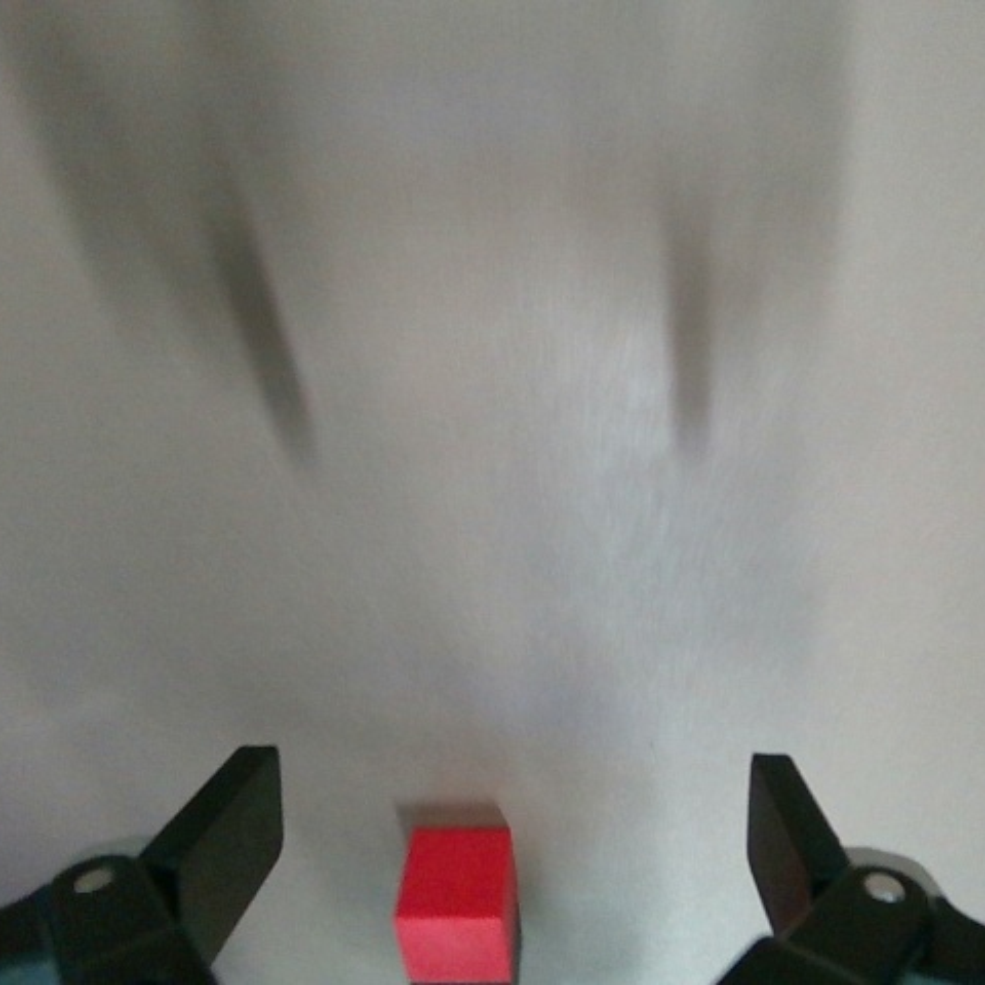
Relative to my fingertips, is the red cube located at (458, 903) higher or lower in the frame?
lower
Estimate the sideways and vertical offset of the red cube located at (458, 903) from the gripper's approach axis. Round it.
left 2 cm / down 6 cm
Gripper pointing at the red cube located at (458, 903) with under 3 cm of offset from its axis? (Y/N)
N
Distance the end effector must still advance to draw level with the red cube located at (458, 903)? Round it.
around 5 cm
